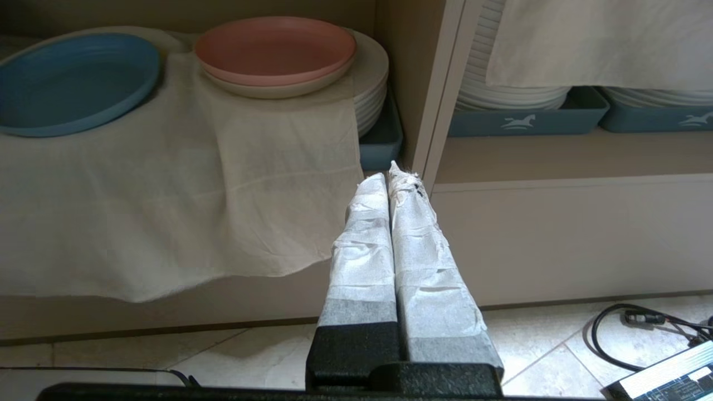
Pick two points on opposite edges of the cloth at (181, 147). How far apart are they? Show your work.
True span ≈ 29.5 cm
Edges: (181, 53), (181, 289)
Span in the image = 289 − 53 = 236 px
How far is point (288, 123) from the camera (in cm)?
37.0
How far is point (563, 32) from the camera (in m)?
0.387
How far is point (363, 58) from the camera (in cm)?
41.9
